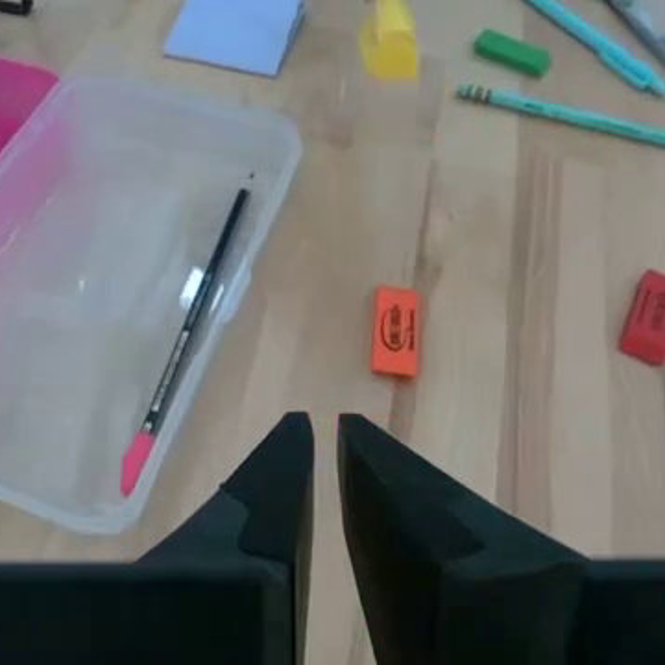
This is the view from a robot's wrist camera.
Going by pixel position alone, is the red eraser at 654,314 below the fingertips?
No.
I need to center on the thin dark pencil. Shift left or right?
Left, I think.
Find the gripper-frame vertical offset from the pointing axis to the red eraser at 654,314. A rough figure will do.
The TCP, moving up or down in gripper coordinates to center on the red eraser at 654,314, needs to go 28 mm down.
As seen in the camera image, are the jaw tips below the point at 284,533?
No.
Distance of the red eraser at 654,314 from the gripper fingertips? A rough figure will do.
238 mm away.
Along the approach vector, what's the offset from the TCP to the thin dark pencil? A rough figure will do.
Roughly 152 mm ahead of the tips.
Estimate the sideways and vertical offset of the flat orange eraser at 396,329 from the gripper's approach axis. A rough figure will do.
You'd move 45 mm to the right and 33 mm down.
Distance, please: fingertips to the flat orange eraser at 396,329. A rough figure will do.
Distance is 168 mm.
